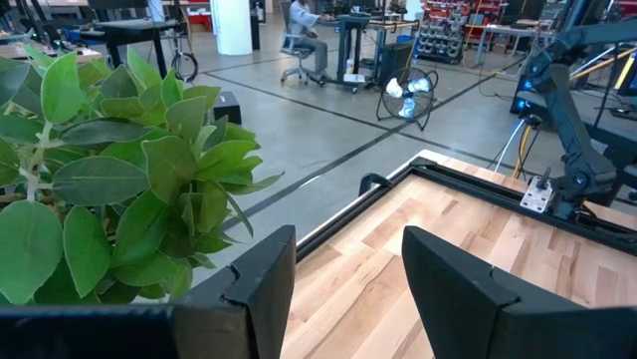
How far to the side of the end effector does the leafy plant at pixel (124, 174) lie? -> 95 millimeters to the left.
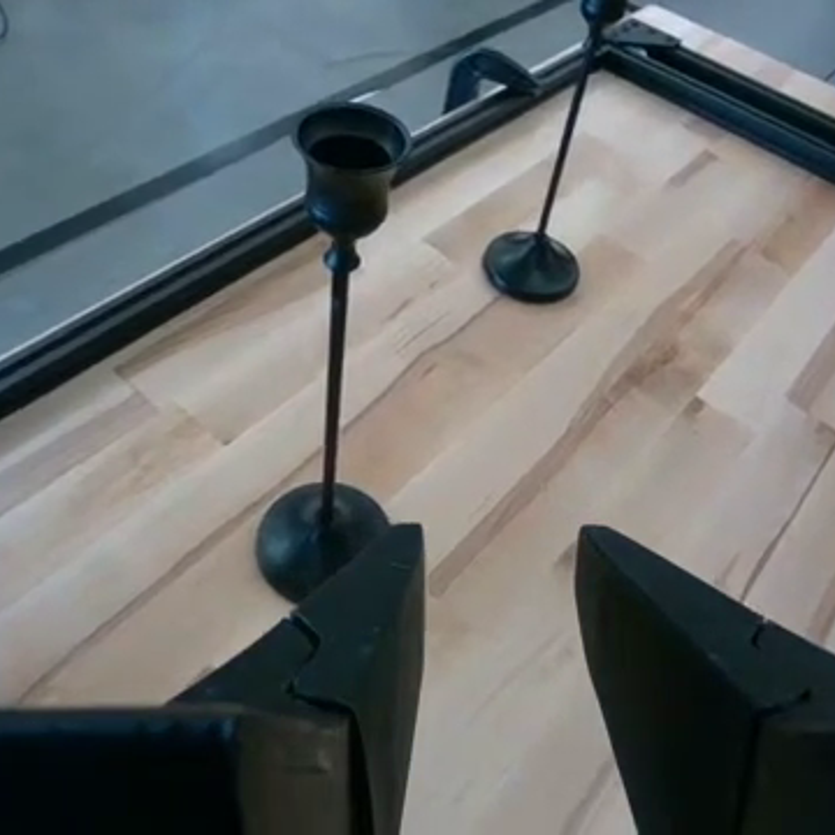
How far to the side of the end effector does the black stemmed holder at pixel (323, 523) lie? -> 65 millimeters to the left.
